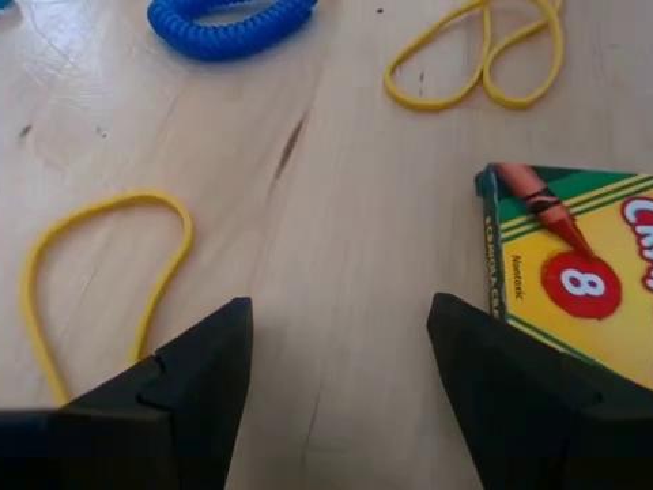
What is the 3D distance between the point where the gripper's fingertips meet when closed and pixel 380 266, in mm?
15

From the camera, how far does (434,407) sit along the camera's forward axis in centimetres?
9.8

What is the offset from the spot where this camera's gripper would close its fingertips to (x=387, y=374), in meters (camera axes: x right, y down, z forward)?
(0.008, 0.012, -0.009)

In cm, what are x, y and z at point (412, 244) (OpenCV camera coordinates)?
(2.2, 0.0, 11.4)

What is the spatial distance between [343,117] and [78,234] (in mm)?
84

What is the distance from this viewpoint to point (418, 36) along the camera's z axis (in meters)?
0.14

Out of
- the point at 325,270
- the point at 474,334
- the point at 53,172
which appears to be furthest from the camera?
the point at 53,172

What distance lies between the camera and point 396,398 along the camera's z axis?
0.10 meters

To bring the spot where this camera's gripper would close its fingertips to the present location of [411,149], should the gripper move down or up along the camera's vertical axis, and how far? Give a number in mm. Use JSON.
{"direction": "up", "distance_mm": 45}

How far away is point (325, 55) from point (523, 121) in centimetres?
6.4

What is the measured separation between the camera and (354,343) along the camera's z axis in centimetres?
10.4

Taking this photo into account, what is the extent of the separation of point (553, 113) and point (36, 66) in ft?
0.56

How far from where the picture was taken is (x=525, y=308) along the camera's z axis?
9.9 cm

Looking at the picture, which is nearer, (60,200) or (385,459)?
(385,459)

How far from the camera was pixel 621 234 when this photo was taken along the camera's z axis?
0.353 ft

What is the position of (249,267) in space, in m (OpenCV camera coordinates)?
(-0.019, 0.006, 0.111)

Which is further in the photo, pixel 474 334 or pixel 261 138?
pixel 261 138

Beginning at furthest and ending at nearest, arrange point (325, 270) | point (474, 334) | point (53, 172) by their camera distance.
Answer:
point (53, 172), point (325, 270), point (474, 334)

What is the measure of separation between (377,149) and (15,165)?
111mm

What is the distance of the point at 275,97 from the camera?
0.442 ft

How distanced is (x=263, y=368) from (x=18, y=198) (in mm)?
92

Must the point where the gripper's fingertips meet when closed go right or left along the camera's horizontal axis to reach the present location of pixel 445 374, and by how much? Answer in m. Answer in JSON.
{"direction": "right", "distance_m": 0.021}

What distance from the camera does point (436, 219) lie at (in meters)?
0.12

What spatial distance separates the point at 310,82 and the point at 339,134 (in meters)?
0.02

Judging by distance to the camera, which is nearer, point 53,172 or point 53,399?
point 53,399

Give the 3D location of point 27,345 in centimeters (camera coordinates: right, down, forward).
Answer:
(-7.7, 2.6, 11.0)

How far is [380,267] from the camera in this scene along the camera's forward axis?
111 mm
